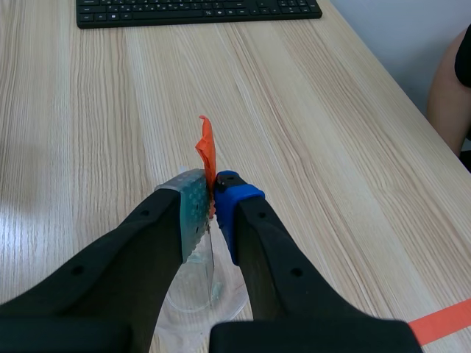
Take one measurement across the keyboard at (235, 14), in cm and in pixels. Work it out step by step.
True size ~ 40.8 cm
Opposite edges: (76, 14), (321, 14)
Size in the image = 321 - 76 = 245 px
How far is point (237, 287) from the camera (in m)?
0.27
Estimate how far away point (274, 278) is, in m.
0.07
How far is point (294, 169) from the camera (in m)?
0.35
